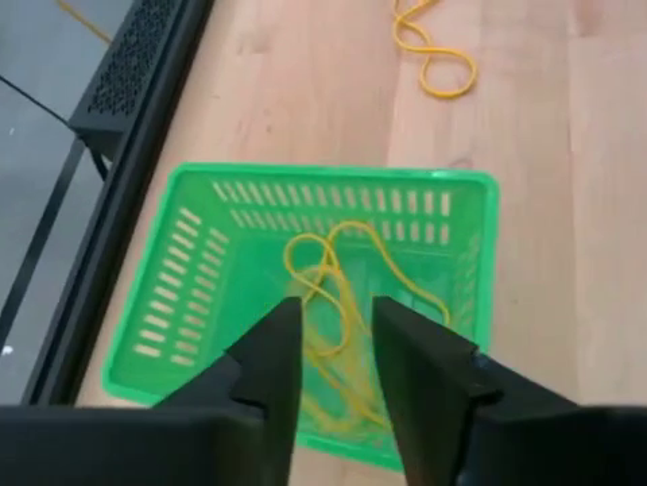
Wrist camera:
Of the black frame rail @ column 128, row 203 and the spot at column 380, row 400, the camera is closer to the spot at column 380, row 400.
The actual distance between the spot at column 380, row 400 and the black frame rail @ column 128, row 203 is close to 19.4 cm.
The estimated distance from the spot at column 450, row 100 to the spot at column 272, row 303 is 15.4 cm.
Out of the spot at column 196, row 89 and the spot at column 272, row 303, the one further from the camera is the spot at column 196, row 89.
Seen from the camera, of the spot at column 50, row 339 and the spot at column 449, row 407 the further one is the spot at column 50, row 339.
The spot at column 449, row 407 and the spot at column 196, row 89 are 30.4 cm apart.
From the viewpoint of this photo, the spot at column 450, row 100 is 25.6 cm away.
